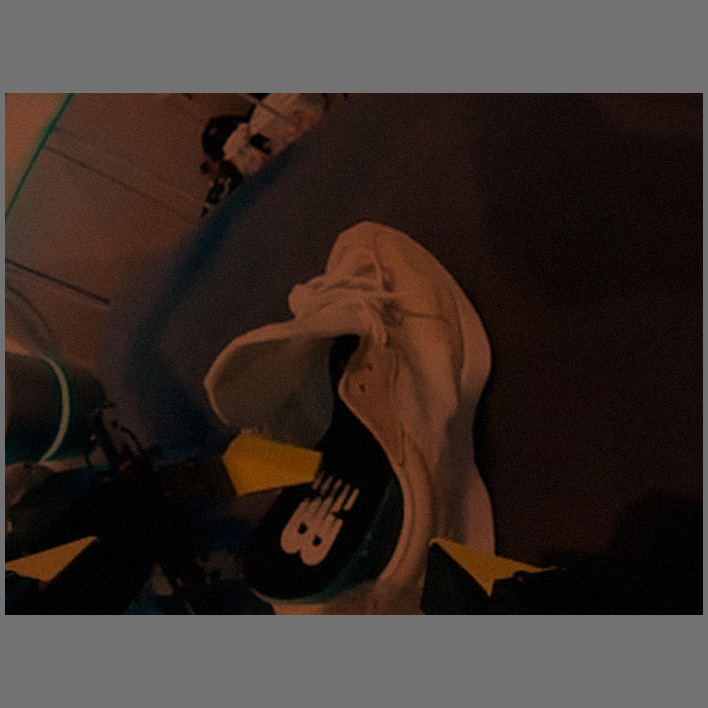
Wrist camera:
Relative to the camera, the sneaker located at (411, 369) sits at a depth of 0.234 m.
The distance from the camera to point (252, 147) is 2.429 m.
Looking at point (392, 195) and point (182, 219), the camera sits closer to point (392, 195).
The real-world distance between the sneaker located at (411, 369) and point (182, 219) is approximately 2.698 m.
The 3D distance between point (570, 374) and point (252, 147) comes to 2.608 m.
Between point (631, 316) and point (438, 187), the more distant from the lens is point (438, 187).
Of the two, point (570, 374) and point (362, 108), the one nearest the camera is point (570, 374).
